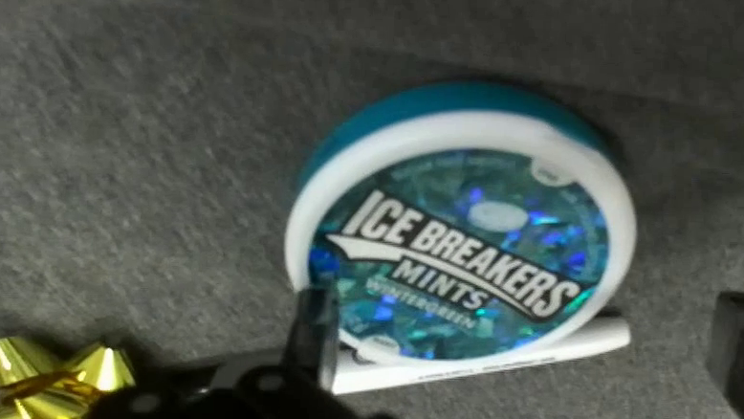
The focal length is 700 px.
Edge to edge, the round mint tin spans 7.6 cm.
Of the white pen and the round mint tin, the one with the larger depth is the white pen.
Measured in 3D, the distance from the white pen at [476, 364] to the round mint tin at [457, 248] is 4.5 cm.
